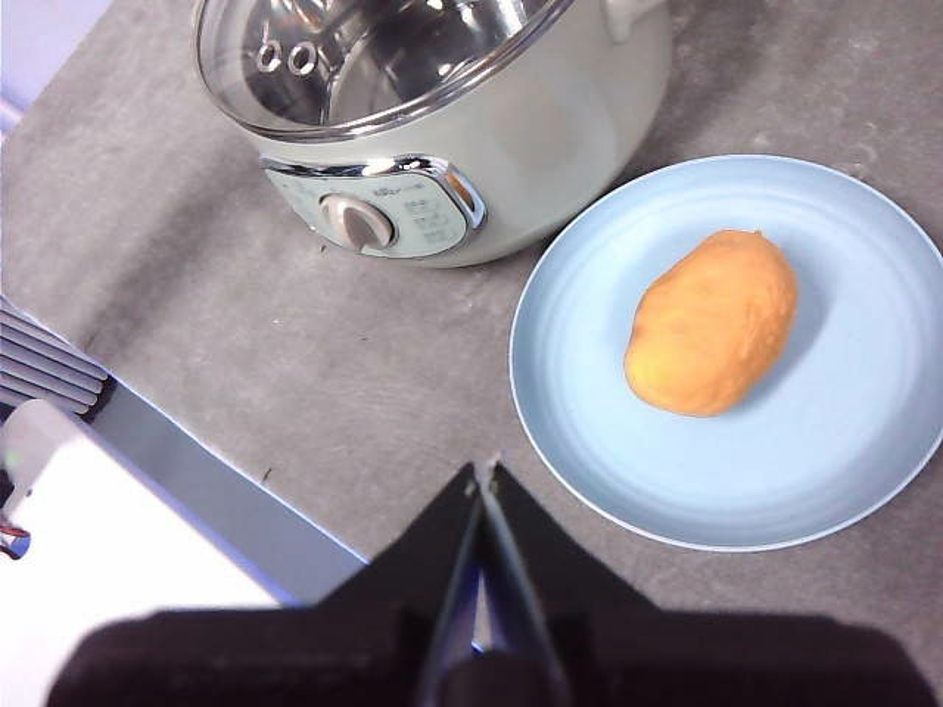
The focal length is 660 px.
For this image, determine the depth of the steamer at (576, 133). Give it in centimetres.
32.6 cm.
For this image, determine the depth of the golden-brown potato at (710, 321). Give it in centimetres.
28.0 cm.
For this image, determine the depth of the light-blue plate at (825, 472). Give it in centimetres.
29.1 cm.
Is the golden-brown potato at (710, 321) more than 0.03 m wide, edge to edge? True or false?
True.
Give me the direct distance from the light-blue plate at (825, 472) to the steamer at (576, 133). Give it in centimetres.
19.3 cm.
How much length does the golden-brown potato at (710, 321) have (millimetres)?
89 mm.
